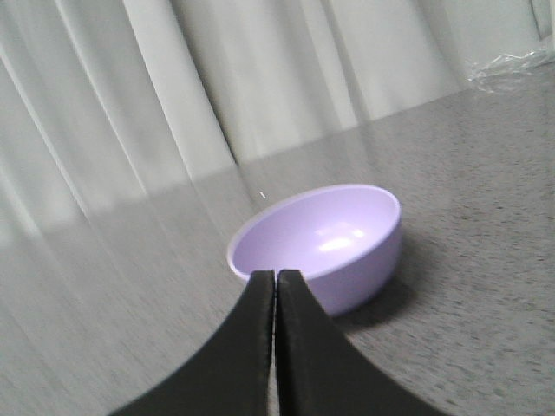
- left or right from the fingertips to the small round lilac-purple plastic bowl: Right
- gripper approach offset of the small round lilac-purple plastic bowl: 23.4 centimeters
